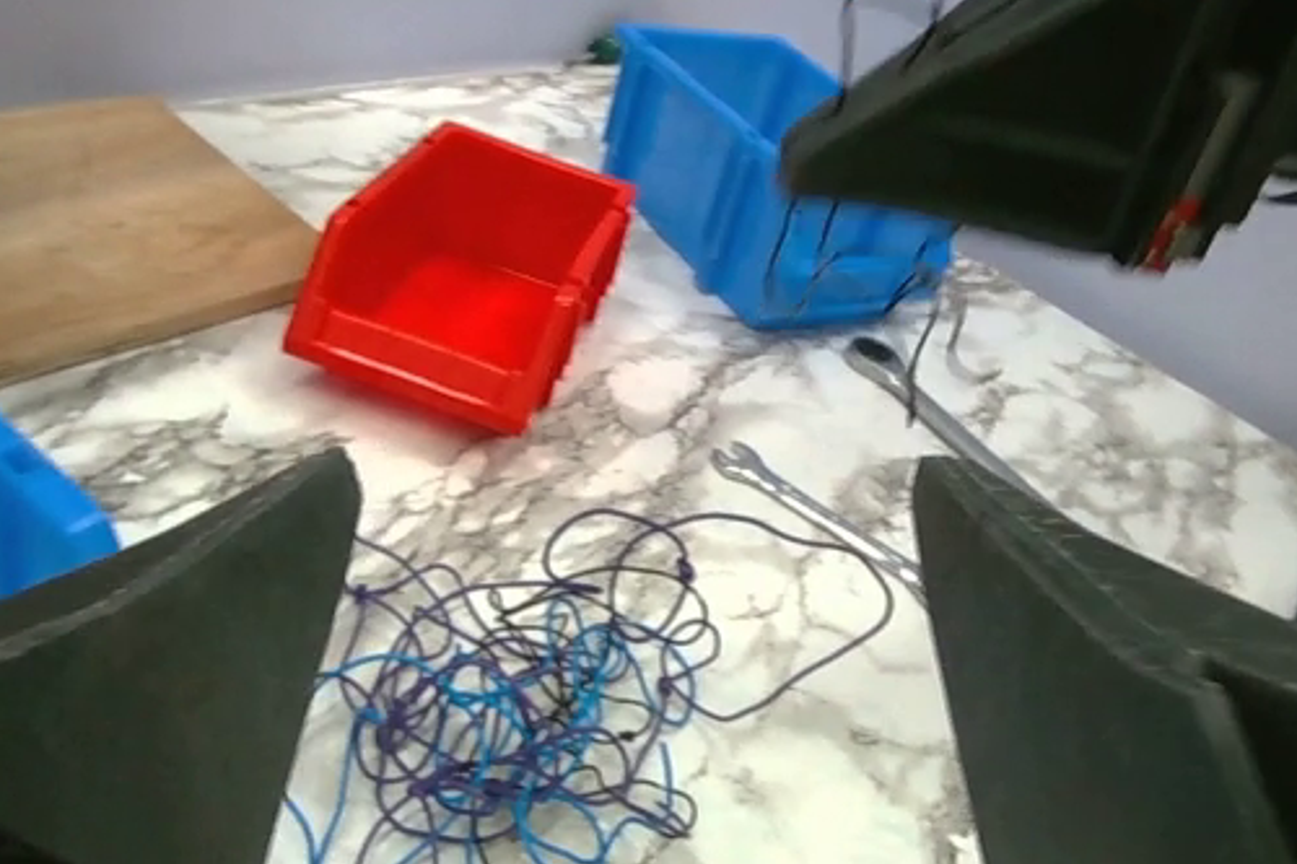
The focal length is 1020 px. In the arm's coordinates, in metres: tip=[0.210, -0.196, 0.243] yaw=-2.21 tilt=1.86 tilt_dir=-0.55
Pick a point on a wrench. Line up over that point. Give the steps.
Wrench: pixel (737, 463)
Where the gripper would land: below the image
Offset right in the image ≈ 0.096 m
Offset up in the image ≈ 0.300 m
Image right, in the arm's axes = (cos(yaw), sin(yaw)) = (cos(-2.21), sin(-2.21)) = (-0.597, -0.803)
Image up, in the arm's axes = (-sin(yaw), cos(yaw)) = (0.803, -0.597)
Move = offset right × image right + offset up × image up = 0.096 × (-0.597, -0.803) + 0.300 × (0.803, -0.597) = (0.184, -0.256) m
Target = tip + move = (0.210, -0.196) + (0.184, -0.256) = (0.394, -0.452) m
Length of the move = √(0.184² + (-0.256)²) = 0.315 m
Already lined up (within 0.02 m)? 0.315 ≥ 0.02, so no
